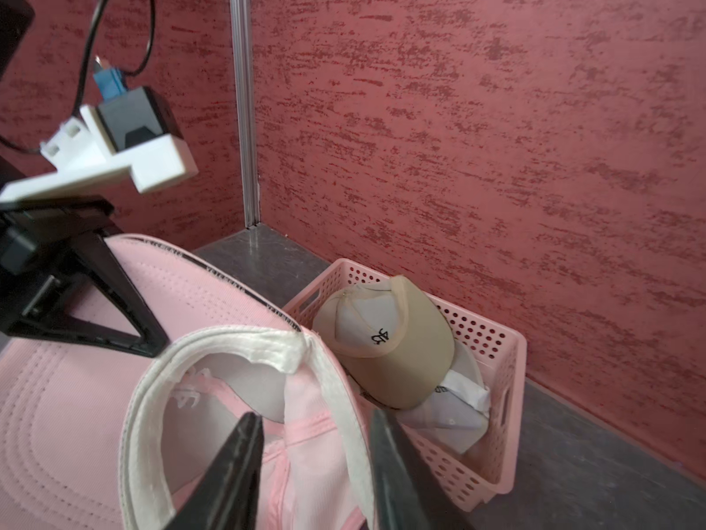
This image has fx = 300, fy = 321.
Question: If the camera pans right, will the white sweatband at (242,341) drift toward the middle of the frame? Return JSON.
Answer: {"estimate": "no"}

Question: Starting from the centre of the picture, which direction leads away from the white sweatband at (242,341), left or right? Return JSON.
Answer: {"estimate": "right"}

Question: Which side of centre, left or right, is the only one the brim at (31,435) is present in? Return JSON.
Answer: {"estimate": "left"}

